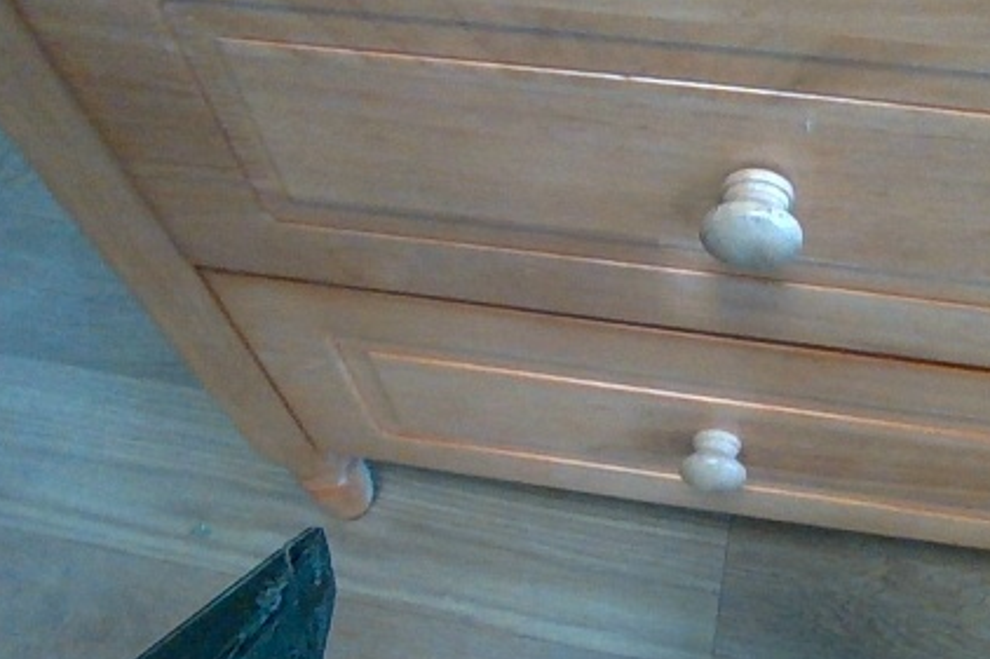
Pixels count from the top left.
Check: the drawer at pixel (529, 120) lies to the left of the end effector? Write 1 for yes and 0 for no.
1
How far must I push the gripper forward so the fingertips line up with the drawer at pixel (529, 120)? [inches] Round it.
6 inches
